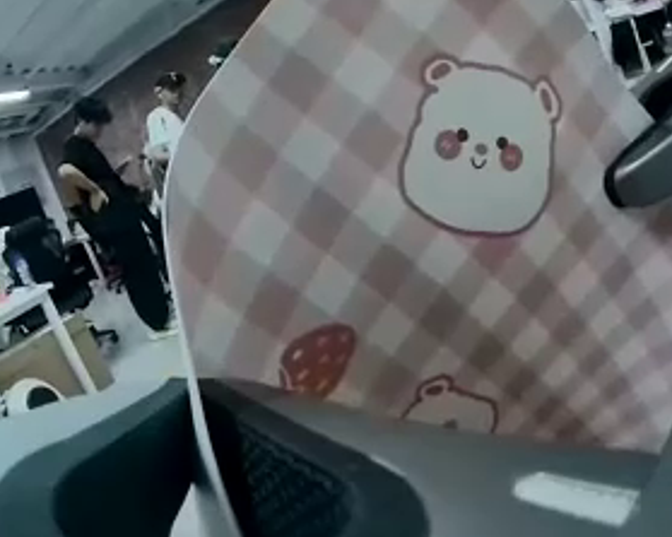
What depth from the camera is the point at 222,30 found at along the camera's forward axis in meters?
2.995

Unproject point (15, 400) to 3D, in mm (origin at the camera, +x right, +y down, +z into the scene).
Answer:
(-1378, 705, 1216)

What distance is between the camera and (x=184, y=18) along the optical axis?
9.449 feet

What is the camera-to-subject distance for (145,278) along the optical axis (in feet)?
7.457

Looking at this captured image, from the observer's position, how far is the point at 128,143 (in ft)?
12.106

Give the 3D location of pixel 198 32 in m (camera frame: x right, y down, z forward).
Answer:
(-1.233, -2.413, 3.029)

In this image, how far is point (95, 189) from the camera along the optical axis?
1.842m

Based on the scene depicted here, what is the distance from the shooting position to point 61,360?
5.272ft

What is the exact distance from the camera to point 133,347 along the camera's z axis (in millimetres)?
2319

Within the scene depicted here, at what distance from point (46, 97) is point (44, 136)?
683 mm

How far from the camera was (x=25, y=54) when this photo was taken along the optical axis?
7.392ft

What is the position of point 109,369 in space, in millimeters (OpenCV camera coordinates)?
(-1416, 736, 2071)

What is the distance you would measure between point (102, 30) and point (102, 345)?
324.3 cm

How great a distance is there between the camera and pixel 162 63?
3225 mm

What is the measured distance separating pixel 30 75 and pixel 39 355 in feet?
11.007
